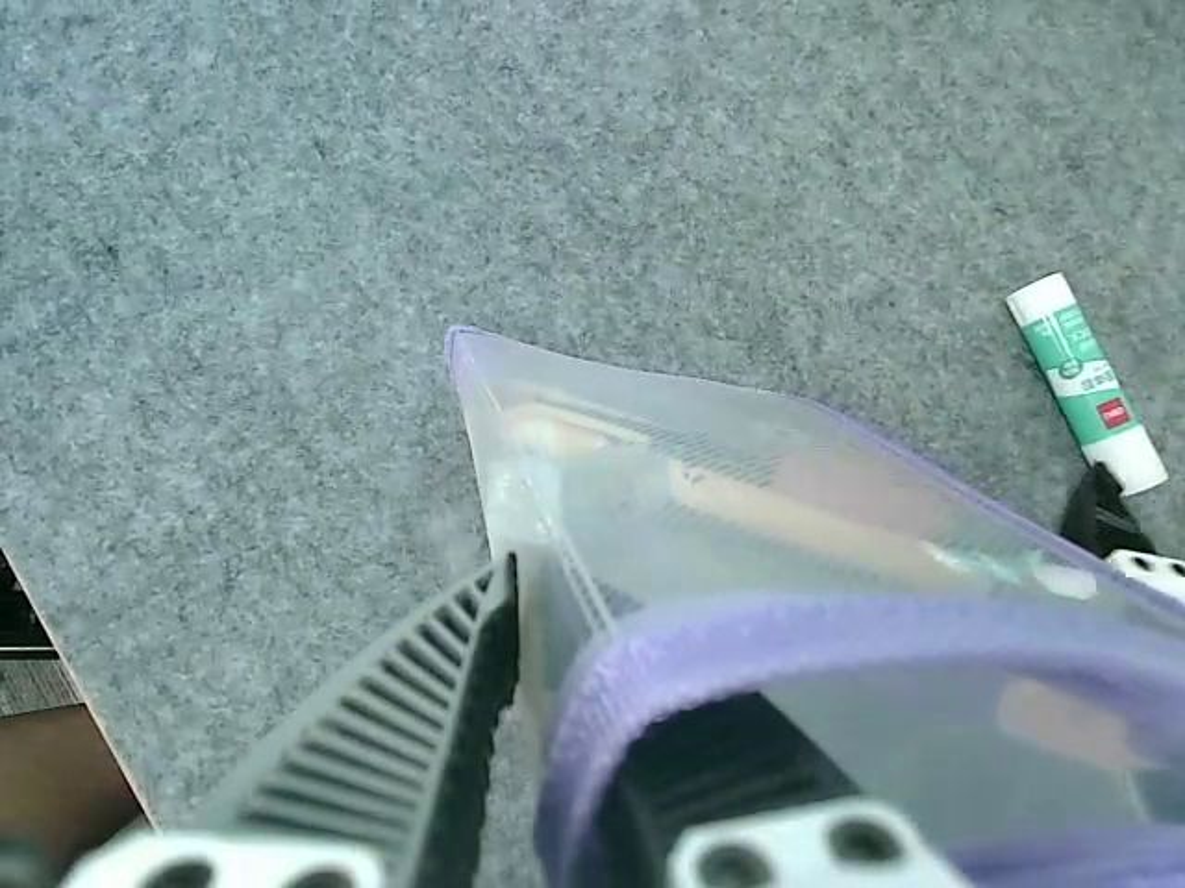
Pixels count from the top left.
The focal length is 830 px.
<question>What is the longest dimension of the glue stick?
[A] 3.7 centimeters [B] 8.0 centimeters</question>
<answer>[B]</answer>
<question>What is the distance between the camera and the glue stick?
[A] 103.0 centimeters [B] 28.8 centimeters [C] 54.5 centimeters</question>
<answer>[B]</answer>
